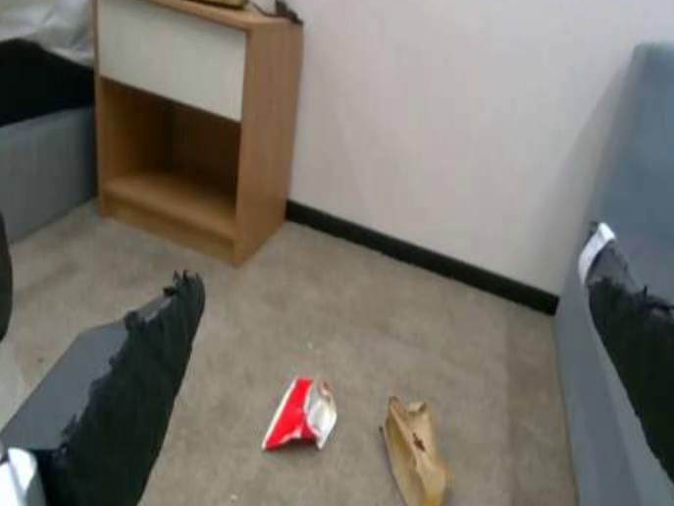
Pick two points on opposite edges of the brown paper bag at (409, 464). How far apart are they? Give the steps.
Physical span: about 8.4 cm
Endpoints: (392, 470), (441, 455)
Apparent span = sqrt((441 - 392)^2 + (470 - 455)^2) = 51 px
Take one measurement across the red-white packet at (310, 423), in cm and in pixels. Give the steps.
Physical span: about 10.0 cm
Endpoints: (277, 408), (331, 433)
Apparent span = sqrt((331 - 277)^2 + (433 - 408)^2) = 60 px
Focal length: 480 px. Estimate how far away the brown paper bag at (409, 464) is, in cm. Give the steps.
Depth = focal length * physical span / apparent span = 480 * 8.4 / 51 = 79.1 cm
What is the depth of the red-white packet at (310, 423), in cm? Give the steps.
Depth = focal length * physical span / apparent span = 480 * 10.0 / 60 = 80.0 cm
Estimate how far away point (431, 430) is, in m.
0.826
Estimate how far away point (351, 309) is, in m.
1.162
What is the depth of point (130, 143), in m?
1.270
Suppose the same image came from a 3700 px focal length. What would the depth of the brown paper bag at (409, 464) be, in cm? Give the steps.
Depth = focal length * physical span / apparent span = 3700 * 8.4 / 51 = 609.4 cm
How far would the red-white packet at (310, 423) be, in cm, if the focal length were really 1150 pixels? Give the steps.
Depth = focal length * physical span / apparent span = 1150 * 10.0 / 60 = 191.7 cm
